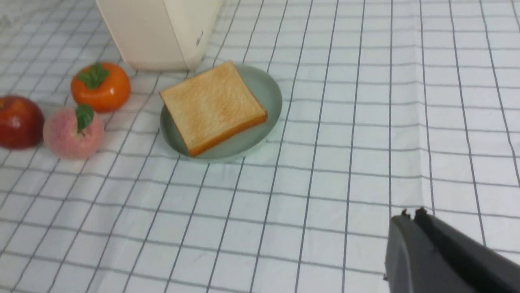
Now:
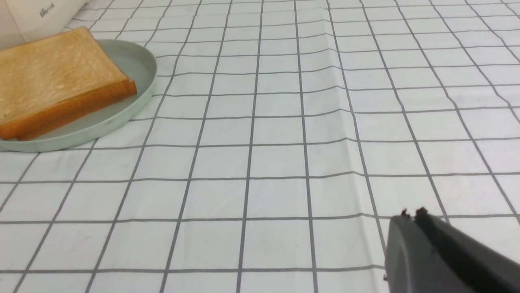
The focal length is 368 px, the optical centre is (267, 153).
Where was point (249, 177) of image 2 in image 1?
[349, 200]
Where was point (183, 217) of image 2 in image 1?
[306, 225]
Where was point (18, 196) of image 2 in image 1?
[203, 197]
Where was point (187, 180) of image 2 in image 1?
[306, 198]
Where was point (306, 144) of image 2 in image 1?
[390, 176]
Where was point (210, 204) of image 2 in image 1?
[323, 218]
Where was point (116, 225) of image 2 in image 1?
[266, 226]
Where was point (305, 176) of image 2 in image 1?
[388, 204]
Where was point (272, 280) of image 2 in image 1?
[363, 276]
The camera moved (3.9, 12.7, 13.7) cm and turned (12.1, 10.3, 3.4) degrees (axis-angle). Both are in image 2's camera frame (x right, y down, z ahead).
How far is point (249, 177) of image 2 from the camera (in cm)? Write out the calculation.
Match in image 1: (349, 200)
Lens distortion: small
Without the rotation = (349, 200) rotated by (-12.1, -10.3, -3.4) degrees = (289, 277)
Parallax in y = 277 - 177 = 100 px
Pixels from centre = 277 - 153 = 124 px
Depth = (focal length · move down - pixels from centre · move ahead) / parallax = (368 · 12.7 - 124 · 13.7) / 100 = (4673.6 - 1698.8) / 100 = 2974.8 / 100 = 29.7 cm
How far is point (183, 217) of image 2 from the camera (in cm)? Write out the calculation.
Match in image 1: (306, 225)
Lens distortion: small
Without the rotation = (306, 225) rotated by (-12.1, -10.3, -3.4) degrees = (247, 310)
Parallax in y = 310 - 217 = 93 px
Pixels from centre = 310 - 153 = 157 px
Depth = (focal length · move down - pixels from centre · move ahead) / parallax = (368 · 12.7 - 157 · 13.7) / 93 = (4673.6 - 2150.9) / 93 = 2522.7 / 93 = 27.1 cm
